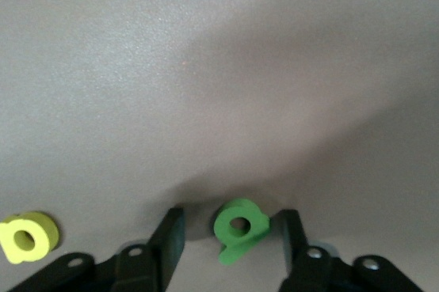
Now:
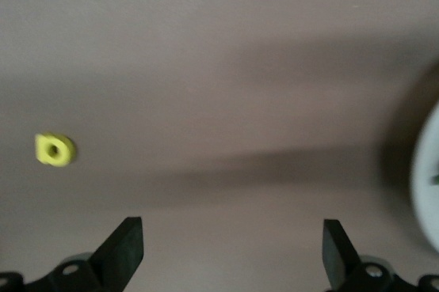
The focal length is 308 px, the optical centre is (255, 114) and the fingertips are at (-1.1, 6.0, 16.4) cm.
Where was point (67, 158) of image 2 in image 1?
[48, 245]
